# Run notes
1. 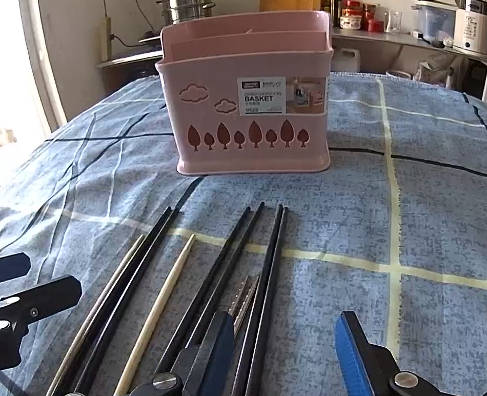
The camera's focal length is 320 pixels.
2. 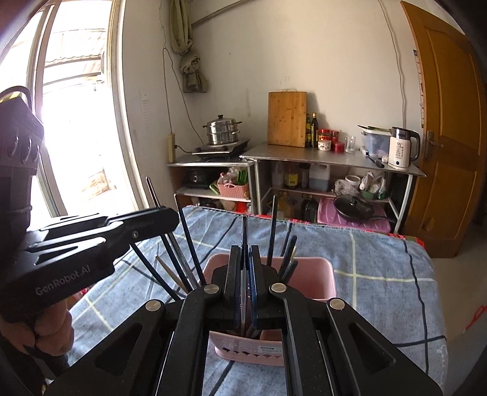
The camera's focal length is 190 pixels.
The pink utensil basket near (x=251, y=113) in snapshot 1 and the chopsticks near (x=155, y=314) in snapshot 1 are 171 mm apart.
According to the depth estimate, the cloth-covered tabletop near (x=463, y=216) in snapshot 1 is 199 mm from the camera.
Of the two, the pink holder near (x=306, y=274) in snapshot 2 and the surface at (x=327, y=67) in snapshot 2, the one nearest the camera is the pink holder near (x=306, y=274) in snapshot 2.
